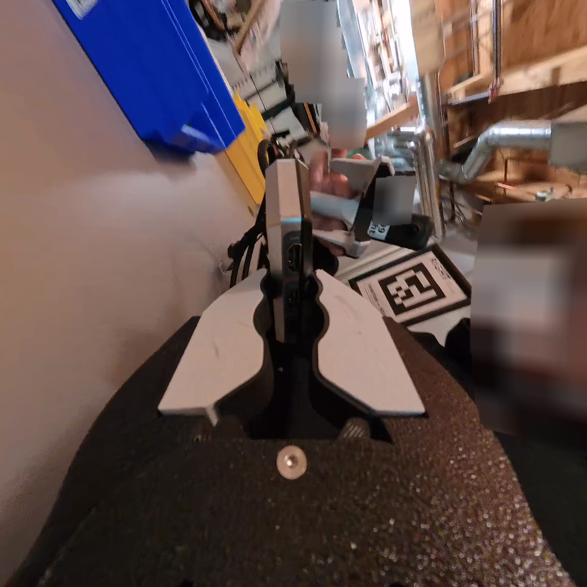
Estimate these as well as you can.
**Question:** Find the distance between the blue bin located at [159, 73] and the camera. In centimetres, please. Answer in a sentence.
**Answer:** Seen from the camera, the blue bin located at [159, 73] lies at a depth of 27cm.

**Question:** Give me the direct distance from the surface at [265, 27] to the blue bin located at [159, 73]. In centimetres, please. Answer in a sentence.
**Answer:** The distance of the surface at [265, 27] from the blue bin located at [159, 73] is about 116cm.

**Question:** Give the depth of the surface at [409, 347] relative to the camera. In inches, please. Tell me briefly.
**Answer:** The surface at [409, 347] sits 3in from the camera.

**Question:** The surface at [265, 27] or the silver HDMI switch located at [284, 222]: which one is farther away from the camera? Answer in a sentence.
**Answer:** Measured from the camera, the farther of the surface at [265, 27] and the silver HDMI switch located at [284, 222] is the surface at [265, 27].

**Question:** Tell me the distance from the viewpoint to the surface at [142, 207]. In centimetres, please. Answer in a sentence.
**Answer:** The distance between the lens and the surface at [142, 207] is 25cm.

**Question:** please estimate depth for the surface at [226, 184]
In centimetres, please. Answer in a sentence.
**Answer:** From where the picture was taken, the surface at [226, 184] is about 57cm away.

